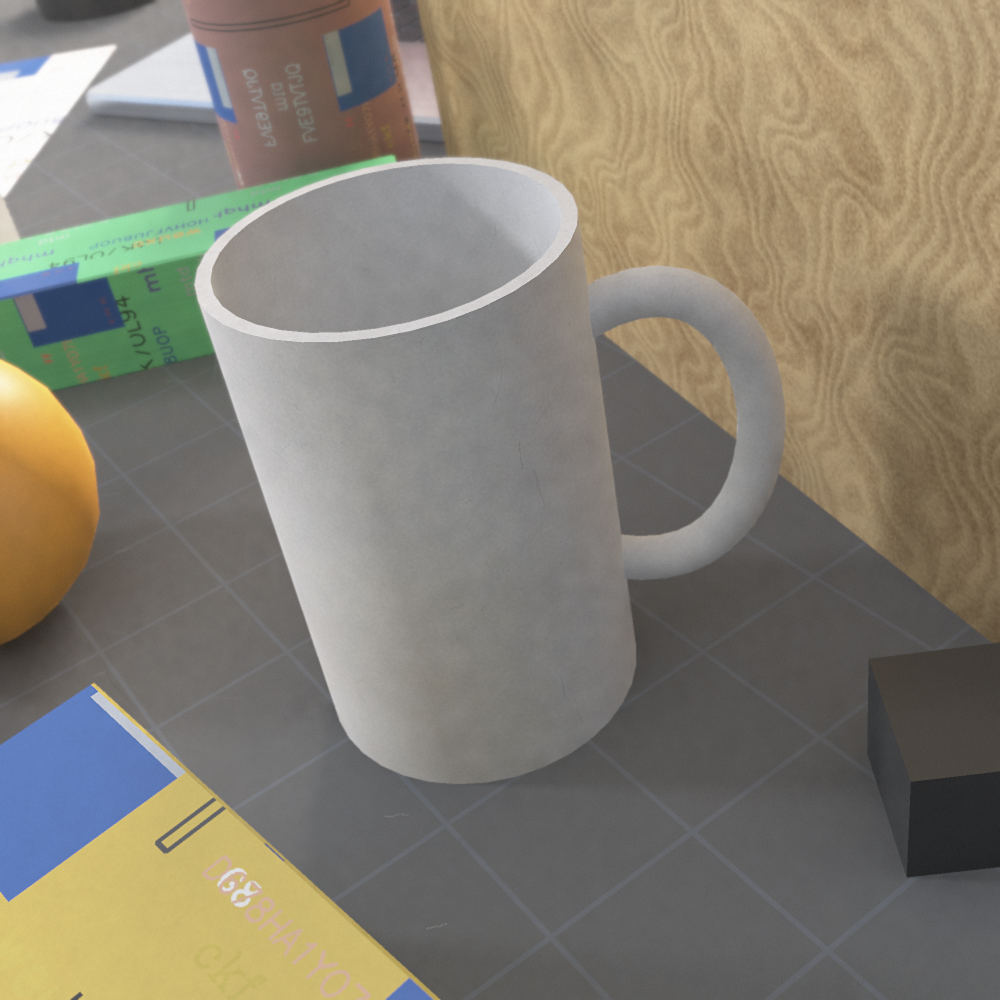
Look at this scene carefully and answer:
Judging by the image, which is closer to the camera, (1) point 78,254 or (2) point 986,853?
(2) point 986,853

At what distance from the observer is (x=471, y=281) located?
28.6 centimetres

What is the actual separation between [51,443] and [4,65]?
546 mm

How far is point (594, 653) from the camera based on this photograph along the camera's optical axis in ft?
0.912

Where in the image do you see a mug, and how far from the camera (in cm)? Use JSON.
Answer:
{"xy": [462, 451], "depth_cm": 23.3}

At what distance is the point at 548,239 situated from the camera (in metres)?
0.262

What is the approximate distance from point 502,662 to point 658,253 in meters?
0.151

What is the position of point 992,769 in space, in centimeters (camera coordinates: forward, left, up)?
(23.1, -8.7, -4.7)

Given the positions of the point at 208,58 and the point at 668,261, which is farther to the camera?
the point at 208,58

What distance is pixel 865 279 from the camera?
28.2cm

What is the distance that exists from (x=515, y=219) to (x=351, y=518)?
73 millimetres

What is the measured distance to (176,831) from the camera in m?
0.193

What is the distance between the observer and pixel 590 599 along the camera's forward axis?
0.270 metres

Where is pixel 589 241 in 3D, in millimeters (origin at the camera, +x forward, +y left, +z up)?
(406, -28, 80)

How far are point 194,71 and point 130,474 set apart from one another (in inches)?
13.52

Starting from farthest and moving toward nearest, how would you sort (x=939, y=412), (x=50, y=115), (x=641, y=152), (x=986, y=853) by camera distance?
(x=50, y=115), (x=641, y=152), (x=939, y=412), (x=986, y=853)

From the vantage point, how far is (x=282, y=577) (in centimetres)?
35.1

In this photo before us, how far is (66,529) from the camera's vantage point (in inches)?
12.76
